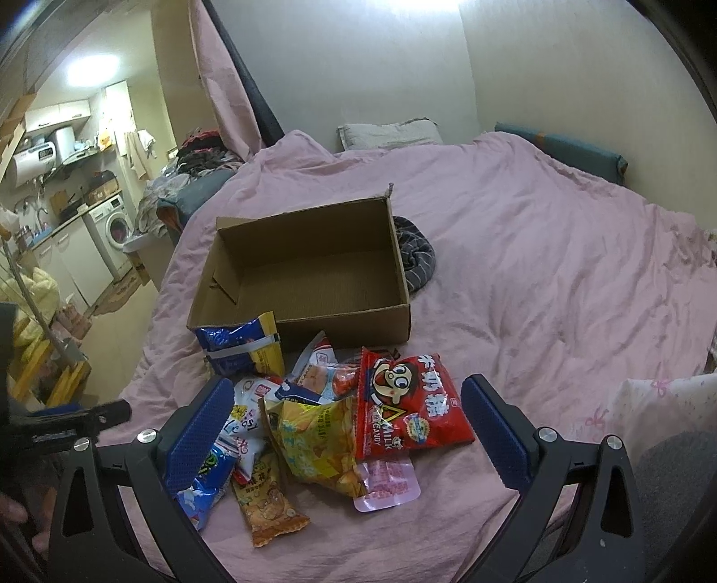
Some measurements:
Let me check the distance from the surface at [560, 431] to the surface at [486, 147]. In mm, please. Approx. 1186 millimetres.
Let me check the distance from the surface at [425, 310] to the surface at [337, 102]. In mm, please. Approx. 1623 millimetres.
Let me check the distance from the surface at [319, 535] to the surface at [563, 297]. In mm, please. Approx. 431 millimetres.
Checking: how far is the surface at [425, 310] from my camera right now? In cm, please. Approx. 38.8 centimetres.
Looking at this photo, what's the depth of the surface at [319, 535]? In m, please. Approx. 0.166 metres.
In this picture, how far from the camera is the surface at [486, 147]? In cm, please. Approx. 97.1 centimetres.
